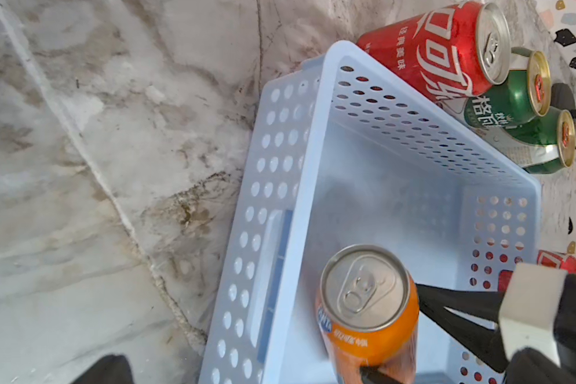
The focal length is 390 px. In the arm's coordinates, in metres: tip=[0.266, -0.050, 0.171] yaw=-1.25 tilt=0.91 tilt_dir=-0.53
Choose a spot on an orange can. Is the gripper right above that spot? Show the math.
Orange can: at (367, 308)
Spot straight below the gripper: (114, 270)
Error right in the picture ≈ 0.121 m
Error up in the picture ≈ -0.027 m
Picture right, in the arm's axes = (cos(yaw), sin(yaw)) = (cos(-1.25), sin(-1.25)) = (0.315, -0.949)
Picture up, in the arm's axes = (-sin(yaw), cos(yaw)) = (0.949, 0.315)
Move = error right * picture right + error up * picture up = 0.121 * (0.315, -0.949) + (-0.027) * (0.949, 0.315) = (0.012, -0.123) m
Target = tip + move = (0.266, -0.050) + (0.012, -0.123) = (0.278, -0.173) m
Length of the move = sqrt(0.012^2 + (-0.123)^2) = 0.124 m
Lined up (within 0.02 m)? 0.124 >= 0.02, so no
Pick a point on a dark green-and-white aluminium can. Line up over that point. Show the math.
Dark green-and-white aluminium can: at (513, 102)
Spot straight below the gripper: (114, 270)
Error right in the picture ≈ 0.270 m
Error up in the picture ≈ 0.104 m
Picture right, in the arm's axes = (cos(yaw), sin(yaw)) = (cos(-1.25), sin(-1.25)) = (0.315, -0.949)
Picture up, in the arm's axes = (-sin(yaw), cos(yaw)) = (0.949, 0.315)
Move = error right * picture right + error up * picture up = 0.270 * (0.315, -0.949) + 0.104 * (0.949, 0.315) = (0.184, -0.223) m
Target = tip + move = (0.266, -0.050) + (0.184, -0.223) = (0.450, -0.273) m
Length of the move = sqrt(0.184^2 + (-0.223)^2) = 0.289 m
Lined up to begin with (within 0.02 m)? 0.289 >= 0.02, so no
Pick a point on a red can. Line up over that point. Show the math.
Red can: at (448, 50)
Spot straight below the gripper: (114, 270)
Error right in the picture ≈ 0.176 m
Error up in the picture ≈ 0.128 m
Picture right, in the arm's axes = (cos(yaw), sin(yaw)) = (cos(-1.25), sin(-1.25)) = (0.315, -0.949)
Picture up, in the arm's axes = (-sin(yaw), cos(yaw)) = (0.949, 0.315)
Move = error right * picture right + error up * picture up = 0.176 * (0.315, -0.949) + 0.128 * (0.949, 0.315) = (0.177, -0.127) m
Target = tip + move = (0.266, -0.050) + (0.177, -0.127) = (0.443, -0.177) m
Length of the move = sqrt(0.177^2 + (-0.127)^2) = 0.218 m
Lined up to begin with (within 0.02 m)? 0.218 >= 0.02, so no
